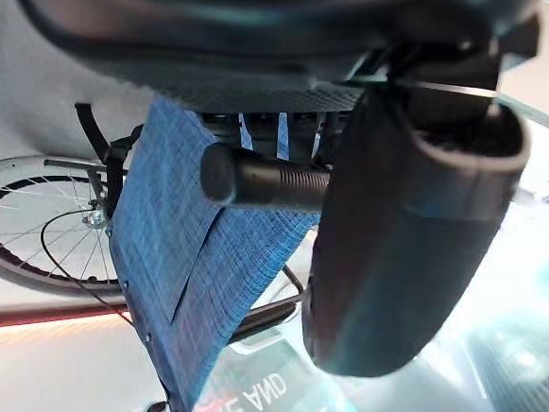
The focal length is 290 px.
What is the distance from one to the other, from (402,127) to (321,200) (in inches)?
3.56

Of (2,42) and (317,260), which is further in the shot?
(2,42)

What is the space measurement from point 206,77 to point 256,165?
2.92 inches

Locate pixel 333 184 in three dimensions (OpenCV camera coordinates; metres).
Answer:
(0.014, -0.005, 0.065)

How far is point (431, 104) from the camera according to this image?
0.048 m

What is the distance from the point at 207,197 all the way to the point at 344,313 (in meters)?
0.091

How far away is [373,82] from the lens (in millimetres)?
54

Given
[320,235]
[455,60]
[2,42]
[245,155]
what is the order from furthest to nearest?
[2,42]
[245,155]
[320,235]
[455,60]

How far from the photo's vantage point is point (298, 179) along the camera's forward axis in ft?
0.440

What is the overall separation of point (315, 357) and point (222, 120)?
9.2 centimetres

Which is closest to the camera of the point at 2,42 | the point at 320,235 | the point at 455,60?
the point at 455,60

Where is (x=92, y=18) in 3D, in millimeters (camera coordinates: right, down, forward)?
(-28, -29, 46)

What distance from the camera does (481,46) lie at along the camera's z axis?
44 millimetres

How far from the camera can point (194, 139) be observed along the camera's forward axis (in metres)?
0.308

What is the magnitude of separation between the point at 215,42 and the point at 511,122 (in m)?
0.052

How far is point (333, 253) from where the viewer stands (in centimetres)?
6.5

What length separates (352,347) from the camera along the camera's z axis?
66mm

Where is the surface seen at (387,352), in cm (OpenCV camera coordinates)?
(2.7, 3.5, 6.5)

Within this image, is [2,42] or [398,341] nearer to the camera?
[398,341]

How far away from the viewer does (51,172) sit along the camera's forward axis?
0.753 m

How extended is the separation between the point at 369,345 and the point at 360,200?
35mm

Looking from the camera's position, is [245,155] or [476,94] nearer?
[476,94]

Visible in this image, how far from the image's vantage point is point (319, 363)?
75mm
